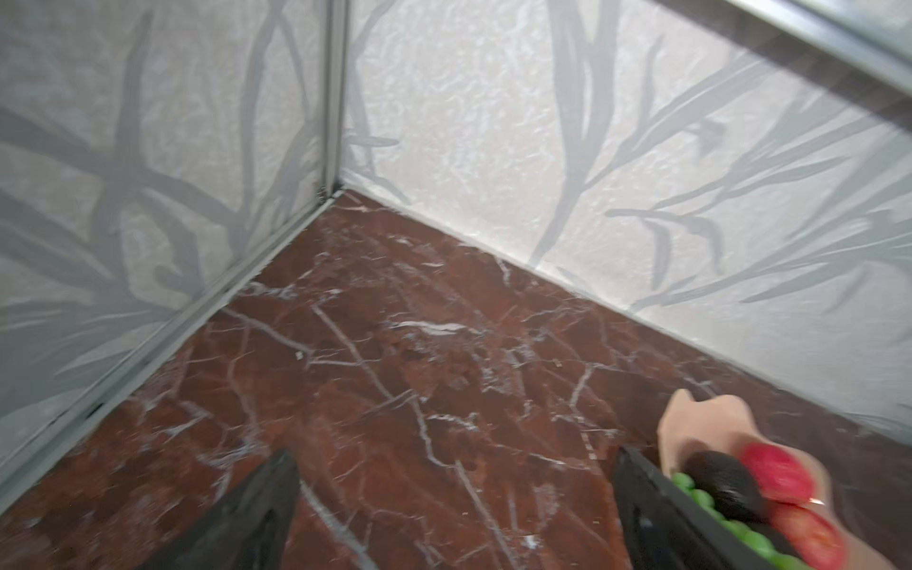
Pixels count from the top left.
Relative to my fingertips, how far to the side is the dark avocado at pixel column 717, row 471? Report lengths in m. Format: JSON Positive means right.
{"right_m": 0.283}
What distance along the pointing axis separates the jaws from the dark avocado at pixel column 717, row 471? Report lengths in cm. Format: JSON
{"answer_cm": 15.7}
